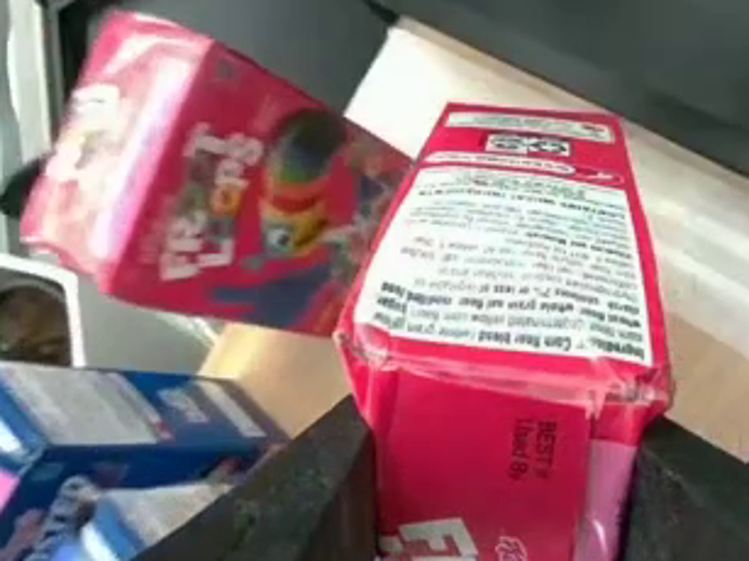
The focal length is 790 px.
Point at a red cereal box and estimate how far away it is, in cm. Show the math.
Location: (211, 193)
Endpoints: (156, 305), (266, 71)
Apparent size = √((266 - 156)² + (305 - 71)²) = 259 px
Real size ≈ 7.0 cm
Depth = focal length · real size / apparent size = 790 · 7.0 / 259 = 21.4 cm
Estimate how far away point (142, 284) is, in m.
0.21
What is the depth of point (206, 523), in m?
0.07
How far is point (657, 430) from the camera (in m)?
0.09
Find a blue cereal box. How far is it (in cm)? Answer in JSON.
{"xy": [50, 432], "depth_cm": 21.2}
